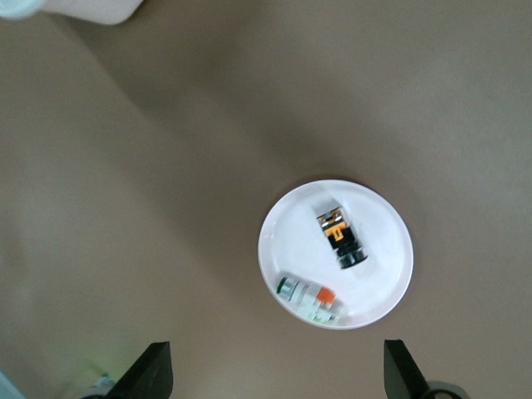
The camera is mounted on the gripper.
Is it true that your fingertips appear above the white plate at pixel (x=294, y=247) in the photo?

no

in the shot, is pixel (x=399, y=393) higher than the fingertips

no

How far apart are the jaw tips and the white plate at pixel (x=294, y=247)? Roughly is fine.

approximately 29 centimetres

